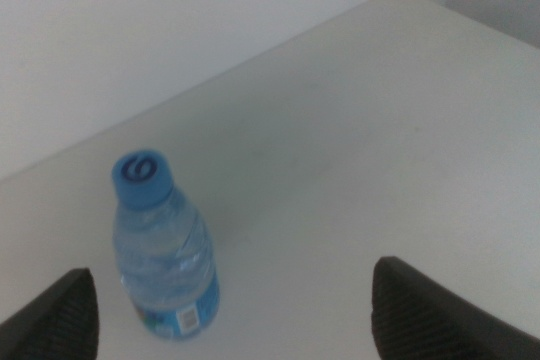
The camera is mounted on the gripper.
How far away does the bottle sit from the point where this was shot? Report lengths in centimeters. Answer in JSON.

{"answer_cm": 27.3}

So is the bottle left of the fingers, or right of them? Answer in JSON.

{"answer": "left"}

